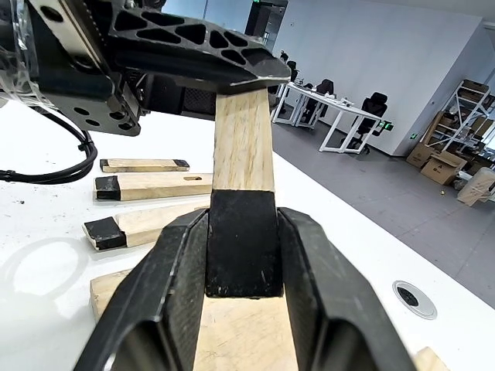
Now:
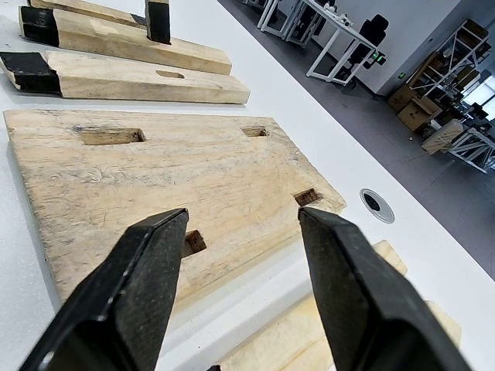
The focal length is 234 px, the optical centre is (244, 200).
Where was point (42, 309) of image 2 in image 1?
out of view
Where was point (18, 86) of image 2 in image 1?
[97, 248]
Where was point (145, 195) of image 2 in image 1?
hidden
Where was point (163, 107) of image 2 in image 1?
hidden
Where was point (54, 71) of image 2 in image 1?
[123, 232]
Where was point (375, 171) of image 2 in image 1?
[404, 256]
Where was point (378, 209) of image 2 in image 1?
[416, 303]
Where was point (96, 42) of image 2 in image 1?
[147, 192]
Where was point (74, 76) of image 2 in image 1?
[137, 232]
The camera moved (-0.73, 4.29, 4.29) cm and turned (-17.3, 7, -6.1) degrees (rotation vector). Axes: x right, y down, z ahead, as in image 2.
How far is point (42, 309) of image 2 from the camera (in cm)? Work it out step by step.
Match in image 1: out of view, so can't triangulate
Depth by eye ≈ 10.8 cm
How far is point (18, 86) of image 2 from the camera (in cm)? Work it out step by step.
Match in image 1: (97, 248)
Lens distortion: small
Without the rotation = (97, 248) rotated by (17.3, -7, 6.1) degrees = (54, 159)
Parallax in y = 159 − 86 = 73 px
Pixels from centre = 159 − 200 = -41 px
Depth = (focal length × move down − pixels from centre × move ahead) / parallax = (234 × 4.29 − (-41) × 4.29) / 73 = (1003.86 − (-175.89)) / 73 = 1179.75 / 73 = 16.2 cm
